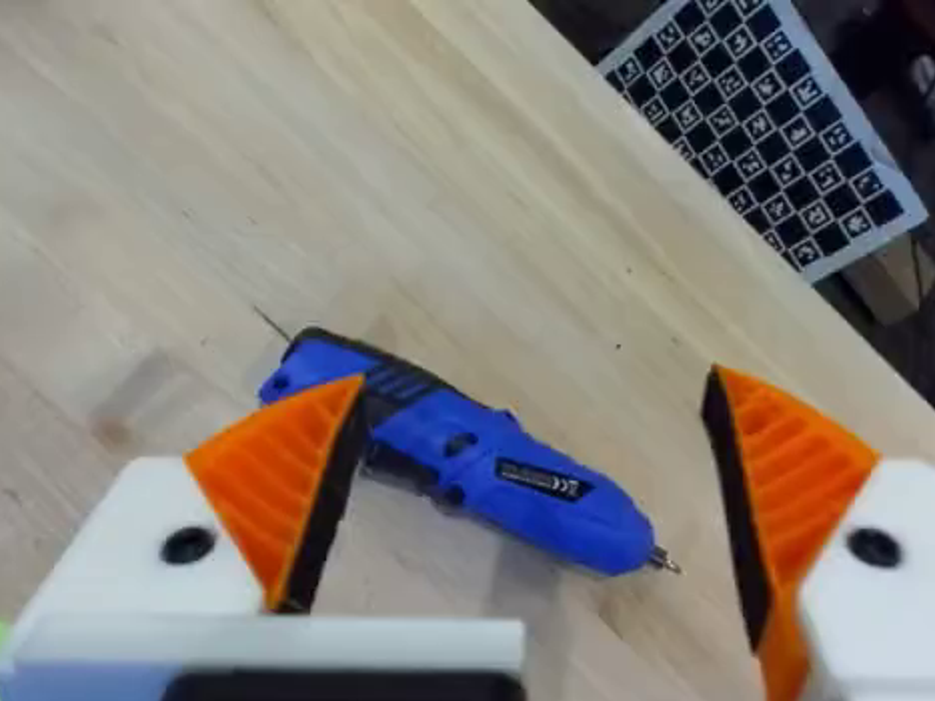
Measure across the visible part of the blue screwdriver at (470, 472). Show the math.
Physical size ≈ 5.4 cm
Endpoints: (452, 509), (503, 409)
Apparent size = √((503 − 452)² + (509 − 409)²) = 112 px
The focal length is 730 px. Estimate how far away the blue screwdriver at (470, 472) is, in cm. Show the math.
Distance = focal length × physical size ÷ apparent size = 730 × 5.4 ÷ 112 = 35.2 cm
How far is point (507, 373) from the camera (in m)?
0.41
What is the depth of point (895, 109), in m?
2.57
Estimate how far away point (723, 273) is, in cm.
52.2
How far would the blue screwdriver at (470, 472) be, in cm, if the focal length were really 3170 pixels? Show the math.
Distance = focal length × physical size ÷ apparent size = 3170 × 5.4 ÷ 112 = 152.8 cm
